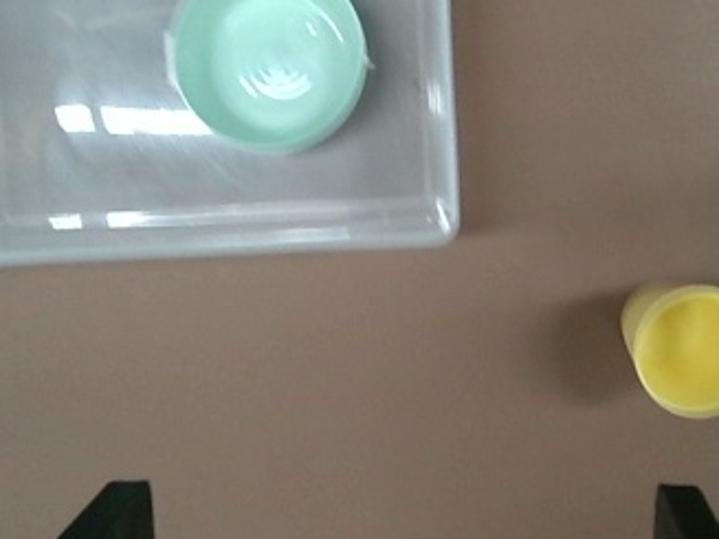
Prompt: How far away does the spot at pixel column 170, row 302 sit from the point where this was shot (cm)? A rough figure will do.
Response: 60 cm

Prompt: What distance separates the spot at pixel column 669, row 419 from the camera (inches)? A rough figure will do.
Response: 23 in

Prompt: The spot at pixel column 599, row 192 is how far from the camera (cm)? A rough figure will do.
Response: 56 cm

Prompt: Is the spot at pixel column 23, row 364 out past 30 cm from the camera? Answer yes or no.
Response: yes

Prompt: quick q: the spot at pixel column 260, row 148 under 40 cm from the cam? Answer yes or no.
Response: no

